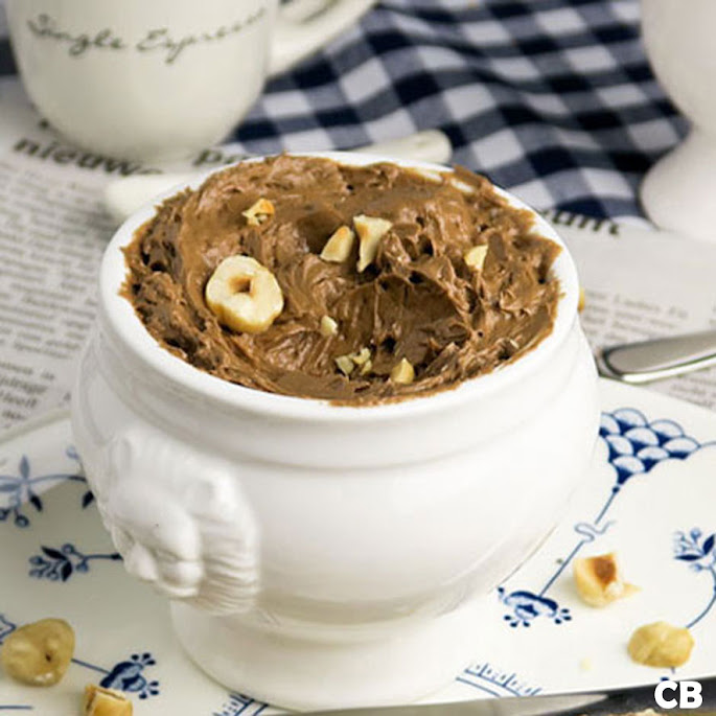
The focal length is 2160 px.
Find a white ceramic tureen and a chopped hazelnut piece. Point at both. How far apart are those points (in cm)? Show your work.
White ceramic tureen: at (327, 501), depth ≈ 38.4 cm
Chopped hazelnut piece: at (244, 295), depth ≈ 40.7 cm
Offset across the image ≈ 4.1 cm
Depth offset = 40.7 − 38.4 = 2.3 cm
Total distance = √(offset across the image² + depth offset²) = √(4.1² + 2.3²) = 4.7 cm
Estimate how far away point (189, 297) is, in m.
0.406
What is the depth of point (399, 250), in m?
0.416
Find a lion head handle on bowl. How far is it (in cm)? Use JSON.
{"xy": [180, 522], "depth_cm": 38.6}
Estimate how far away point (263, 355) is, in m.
0.403
